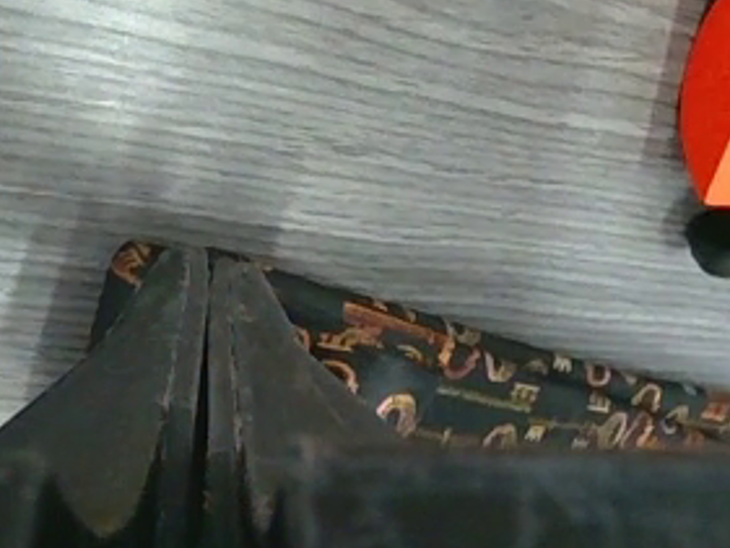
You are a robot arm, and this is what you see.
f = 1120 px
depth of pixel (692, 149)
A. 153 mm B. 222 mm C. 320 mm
B.
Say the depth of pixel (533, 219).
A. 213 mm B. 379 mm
A.
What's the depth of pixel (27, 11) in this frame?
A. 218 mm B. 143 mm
B.
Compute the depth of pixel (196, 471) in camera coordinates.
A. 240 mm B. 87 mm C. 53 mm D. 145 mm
B.
